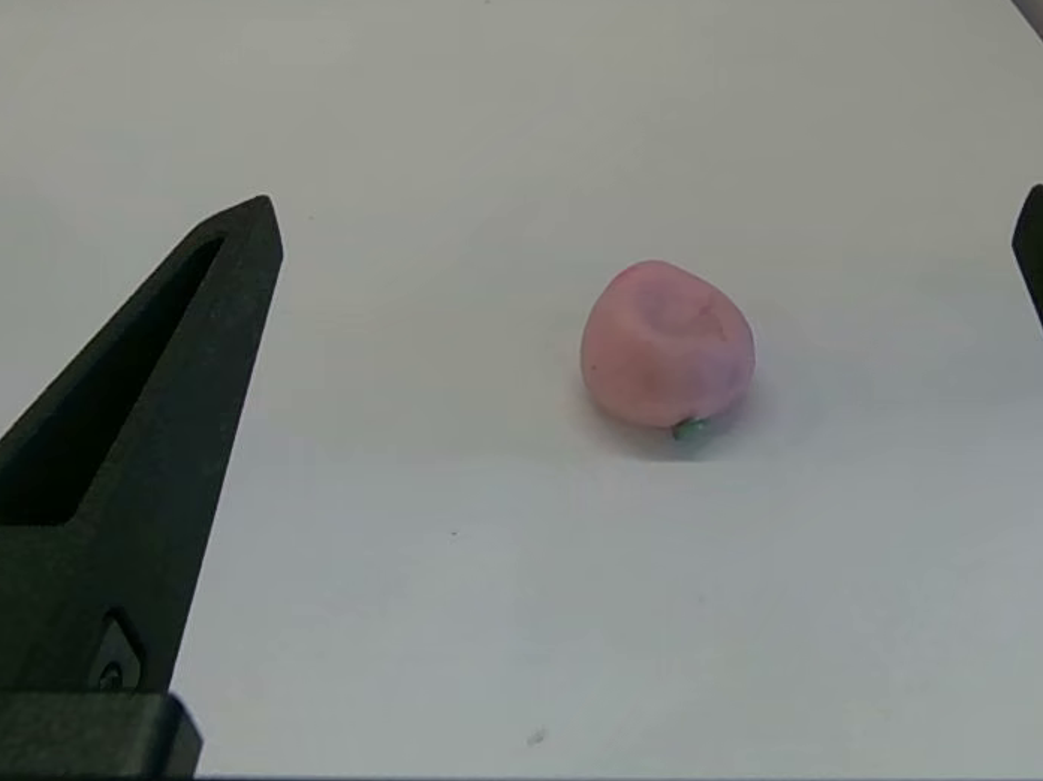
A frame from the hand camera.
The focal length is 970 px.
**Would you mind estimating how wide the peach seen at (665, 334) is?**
Around 0.06 metres.

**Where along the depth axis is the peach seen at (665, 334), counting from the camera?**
Around 0.32 metres.

